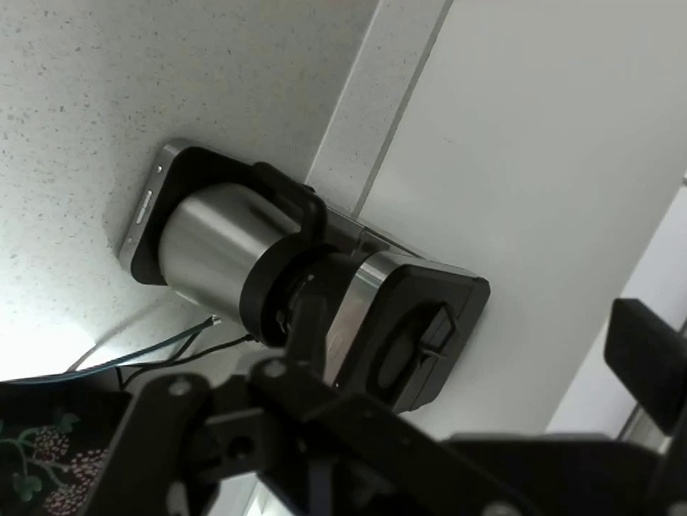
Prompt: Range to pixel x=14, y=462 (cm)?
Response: From the viewpoint of this photo, pixel x=14, y=462 is 90.5 centimetres away.

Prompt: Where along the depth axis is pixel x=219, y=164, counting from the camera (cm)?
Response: Pixel x=219, y=164 has a depth from the camera of 62.4 centimetres.

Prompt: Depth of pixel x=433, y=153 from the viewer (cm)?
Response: Looking through the camera, pixel x=433, y=153 is about 72.5 centimetres away.

